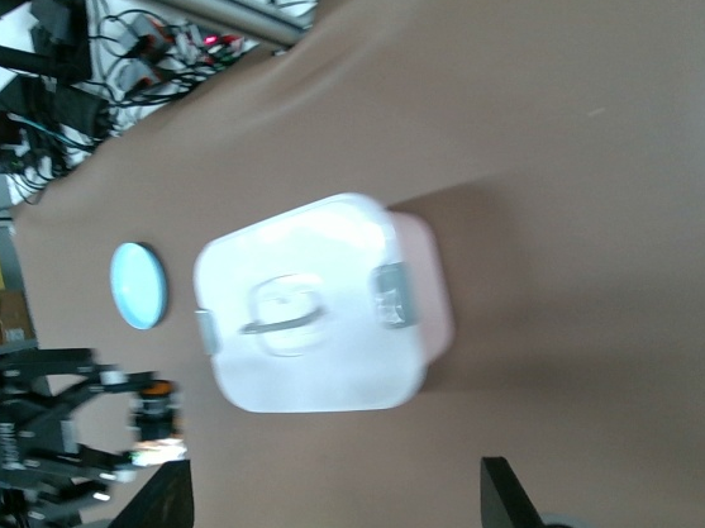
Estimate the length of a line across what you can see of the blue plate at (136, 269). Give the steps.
True size ≈ 18.6 cm
Edges: (138, 243), (138, 328)
Size in pixels = 328 − 243 = 85 px
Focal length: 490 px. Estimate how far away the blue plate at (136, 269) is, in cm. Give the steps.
Distance from the camera = focal length × true size / size in pixels = 490 × 18.6 / 85 = 107.2 cm
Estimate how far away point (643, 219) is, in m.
0.494
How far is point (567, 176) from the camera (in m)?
0.530
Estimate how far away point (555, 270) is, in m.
0.553
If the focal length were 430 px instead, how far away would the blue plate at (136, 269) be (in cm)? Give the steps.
Distance from the camera = focal length × true size / size in pixels = 430 × 18.6 / 85 = 94.1 cm
